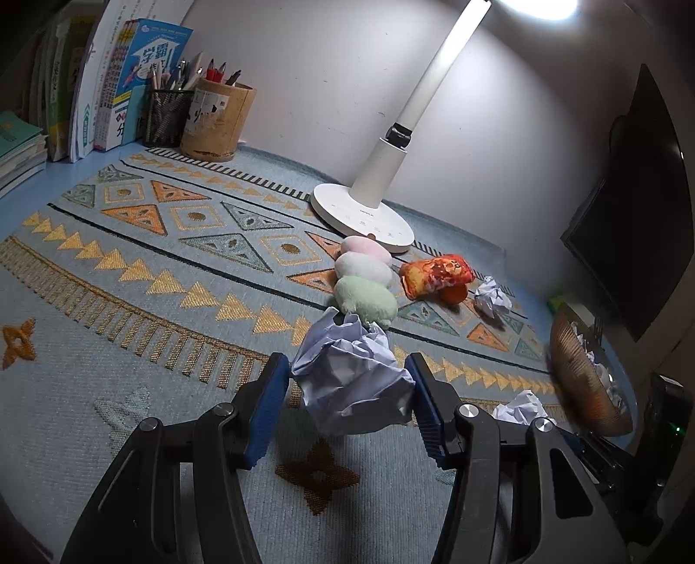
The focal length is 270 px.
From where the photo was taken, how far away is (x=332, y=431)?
0.324ft

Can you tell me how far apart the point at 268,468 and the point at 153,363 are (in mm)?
83

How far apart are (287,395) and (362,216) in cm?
25.7

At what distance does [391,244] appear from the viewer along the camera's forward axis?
317mm

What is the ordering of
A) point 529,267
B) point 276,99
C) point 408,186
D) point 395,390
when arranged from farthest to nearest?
1. point 529,267
2. point 408,186
3. point 276,99
4. point 395,390

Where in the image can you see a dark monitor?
[642,216]

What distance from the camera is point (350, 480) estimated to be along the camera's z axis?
11.7 centimetres

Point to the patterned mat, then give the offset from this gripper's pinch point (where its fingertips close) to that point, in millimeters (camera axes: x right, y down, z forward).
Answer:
[130, 303], offset (-137, -26, 0)

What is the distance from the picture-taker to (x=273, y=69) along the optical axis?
0.306 meters

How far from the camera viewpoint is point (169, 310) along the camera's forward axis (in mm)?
143

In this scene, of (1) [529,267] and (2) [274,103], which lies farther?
(1) [529,267]

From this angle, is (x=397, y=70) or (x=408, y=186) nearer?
(x=397, y=70)

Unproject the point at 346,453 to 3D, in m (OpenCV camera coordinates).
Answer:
(0.001, 0.091, 0.129)

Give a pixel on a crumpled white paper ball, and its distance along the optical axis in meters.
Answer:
[352, 381], 0.100 meters

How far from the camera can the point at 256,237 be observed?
0.785ft

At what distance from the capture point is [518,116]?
33.1cm

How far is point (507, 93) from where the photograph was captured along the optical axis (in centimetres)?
30.7

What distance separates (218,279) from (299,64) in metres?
0.368

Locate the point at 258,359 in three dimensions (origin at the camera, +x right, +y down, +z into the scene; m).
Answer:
(-0.052, 0.042, 0.151)

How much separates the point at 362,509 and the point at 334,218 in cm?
28.3
